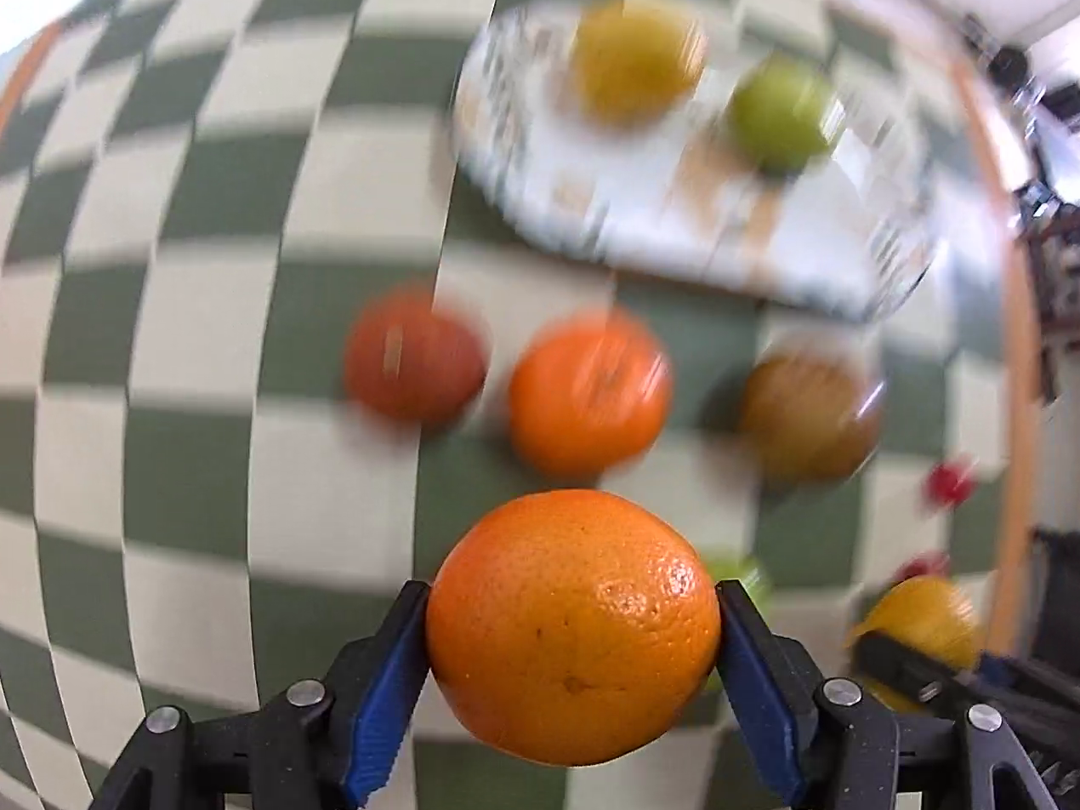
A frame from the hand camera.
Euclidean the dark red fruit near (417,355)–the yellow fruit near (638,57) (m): 0.17
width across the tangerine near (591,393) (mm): 69
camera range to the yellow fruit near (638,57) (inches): 7
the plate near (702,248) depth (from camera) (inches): 9
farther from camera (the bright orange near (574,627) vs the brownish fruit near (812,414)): brownish fruit
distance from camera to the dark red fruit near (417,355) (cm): 17
